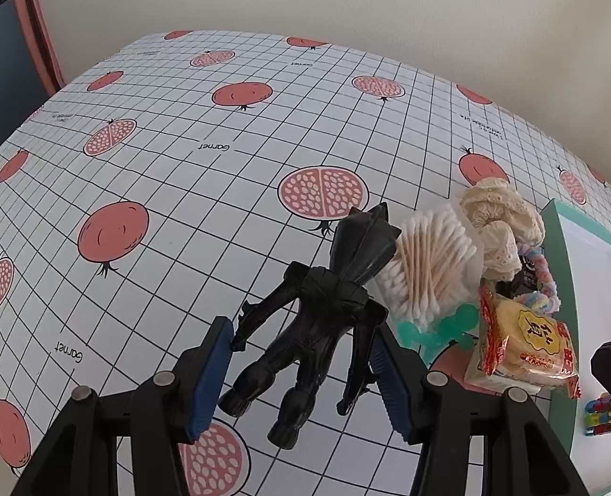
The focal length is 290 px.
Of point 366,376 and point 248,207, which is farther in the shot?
point 248,207

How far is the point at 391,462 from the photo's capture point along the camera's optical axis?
0.131 m

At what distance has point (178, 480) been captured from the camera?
0.137 feet

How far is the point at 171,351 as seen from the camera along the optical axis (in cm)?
15.8

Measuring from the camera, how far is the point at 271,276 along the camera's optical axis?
188 millimetres

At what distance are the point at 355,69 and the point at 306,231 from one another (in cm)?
29.6

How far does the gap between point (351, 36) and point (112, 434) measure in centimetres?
59.3

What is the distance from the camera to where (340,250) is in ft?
0.356

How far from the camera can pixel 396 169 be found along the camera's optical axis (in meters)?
0.249

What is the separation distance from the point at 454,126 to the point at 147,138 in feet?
1.158

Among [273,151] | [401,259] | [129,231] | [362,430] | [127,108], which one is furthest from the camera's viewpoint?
[127,108]

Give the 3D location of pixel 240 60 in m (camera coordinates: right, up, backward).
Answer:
(-0.095, 0.280, -0.359)

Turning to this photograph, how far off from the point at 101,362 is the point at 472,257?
0.825ft

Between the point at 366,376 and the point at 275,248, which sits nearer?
the point at 366,376

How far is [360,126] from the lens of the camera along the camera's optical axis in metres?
0.279

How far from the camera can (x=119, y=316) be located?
16.5cm

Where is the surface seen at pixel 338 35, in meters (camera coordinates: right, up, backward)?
(0.065, 0.395, -0.431)

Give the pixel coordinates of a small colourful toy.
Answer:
(601, 411)
